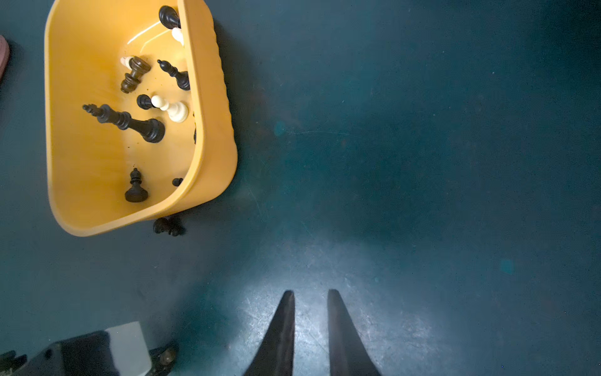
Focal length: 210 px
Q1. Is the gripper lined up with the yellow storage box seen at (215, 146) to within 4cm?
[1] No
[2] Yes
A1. 1

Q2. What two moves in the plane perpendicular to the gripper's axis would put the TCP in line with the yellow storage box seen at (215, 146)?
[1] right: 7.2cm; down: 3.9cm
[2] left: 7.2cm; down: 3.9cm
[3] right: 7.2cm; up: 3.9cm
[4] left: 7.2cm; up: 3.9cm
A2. 4

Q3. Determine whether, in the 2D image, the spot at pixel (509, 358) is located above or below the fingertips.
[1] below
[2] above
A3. 1

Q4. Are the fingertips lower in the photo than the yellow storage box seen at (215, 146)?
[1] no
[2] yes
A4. 2

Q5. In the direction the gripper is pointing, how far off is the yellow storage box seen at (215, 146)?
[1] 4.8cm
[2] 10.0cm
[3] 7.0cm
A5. 2

